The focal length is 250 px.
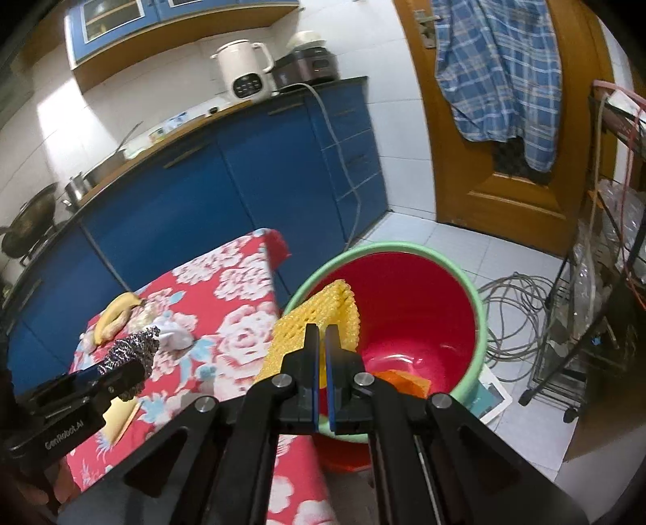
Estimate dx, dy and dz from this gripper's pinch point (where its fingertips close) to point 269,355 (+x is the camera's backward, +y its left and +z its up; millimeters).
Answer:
(-35, 37, -25)

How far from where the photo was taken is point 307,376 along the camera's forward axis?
8.5 cm

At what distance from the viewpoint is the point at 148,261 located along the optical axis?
602mm

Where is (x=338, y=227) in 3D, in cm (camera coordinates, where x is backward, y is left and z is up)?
(-113.0, -8.1, 18.4)

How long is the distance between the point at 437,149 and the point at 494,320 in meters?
0.750

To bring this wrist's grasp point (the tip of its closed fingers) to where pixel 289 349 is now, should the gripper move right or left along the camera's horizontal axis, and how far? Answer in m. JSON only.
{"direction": "left", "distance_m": 0.022}

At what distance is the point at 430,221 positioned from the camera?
1.235 meters

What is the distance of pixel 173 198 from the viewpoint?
60.4cm

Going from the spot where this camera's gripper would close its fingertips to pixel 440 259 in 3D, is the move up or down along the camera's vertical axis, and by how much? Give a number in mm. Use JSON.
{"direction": "up", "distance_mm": 47}

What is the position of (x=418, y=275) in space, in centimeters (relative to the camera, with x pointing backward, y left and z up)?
(-32.5, -13.4, -1.0)

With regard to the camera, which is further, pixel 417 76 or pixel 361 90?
pixel 361 90

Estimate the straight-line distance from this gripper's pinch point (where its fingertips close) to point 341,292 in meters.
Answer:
0.047

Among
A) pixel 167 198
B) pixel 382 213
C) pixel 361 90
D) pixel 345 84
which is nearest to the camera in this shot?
pixel 167 198

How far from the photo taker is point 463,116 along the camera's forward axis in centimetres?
71.2

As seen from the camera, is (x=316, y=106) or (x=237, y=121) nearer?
(x=237, y=121)

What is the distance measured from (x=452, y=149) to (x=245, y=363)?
3.578ft

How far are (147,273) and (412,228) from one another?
1199 millimetres

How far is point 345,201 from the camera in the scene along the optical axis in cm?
111.0

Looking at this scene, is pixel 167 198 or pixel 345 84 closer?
pixel 167 198

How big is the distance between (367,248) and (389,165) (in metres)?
1.045

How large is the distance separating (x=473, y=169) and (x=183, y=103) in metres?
1.379

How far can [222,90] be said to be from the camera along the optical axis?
973 mm

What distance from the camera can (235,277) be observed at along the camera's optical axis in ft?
1.221

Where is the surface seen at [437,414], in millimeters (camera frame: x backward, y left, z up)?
(-59, -35, -44)

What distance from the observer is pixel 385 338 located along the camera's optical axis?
1.494 feet

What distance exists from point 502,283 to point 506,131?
58.7cm

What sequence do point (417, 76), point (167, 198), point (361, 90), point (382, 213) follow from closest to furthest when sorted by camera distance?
point (167, 198), point (417, 76), point (361, 90), point (382, 213)
